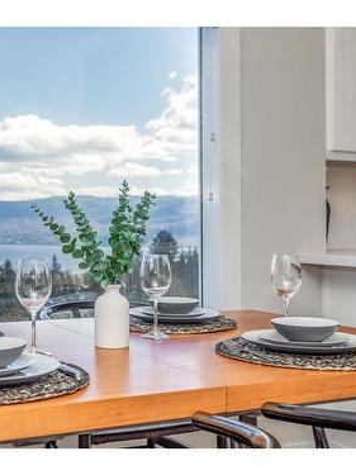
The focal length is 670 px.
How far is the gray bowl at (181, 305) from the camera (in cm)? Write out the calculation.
Edge pixels: (157, 305), (199, 305)
True size ≈ 11.0 cm
Size in pixels = 199 - 157 = 42 px
Distance from the camera = focal length · true size / size in pixels = 670 · 11.0 / 42 = 175.5 cm
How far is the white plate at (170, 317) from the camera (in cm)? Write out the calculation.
Edge pixels: (129, 314), (219, 316)
True size ≈ 22.9 cm
Size in pixels = √((219 - 129)² + (316 - 314)²) = 90 px
Distance from the camera = focal length · true size / size in pixels = 670 · 22.9 / 90 = 170.5 cm
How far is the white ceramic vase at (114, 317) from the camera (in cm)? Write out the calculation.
Edge pixels: (112, 284), (111, 349)
True size ≈ 13.9 cm
Size in pixels = √((112 - 111)² + (349 - 284)²) = 65 px
Distance from the camera = focal length · true size / size in pixels = 670 · 13.9 / 65 = 143.3 cm
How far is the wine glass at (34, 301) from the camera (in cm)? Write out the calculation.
Edge pixels: (33, 258), (33, 353)
True size ≈ 18.7 cm
Size in pixels = 353 - 258 = 95 px
Distance from the camera = focal length · true size / size in pixels = 670 · 18.7 / 95 = 131.9 cm
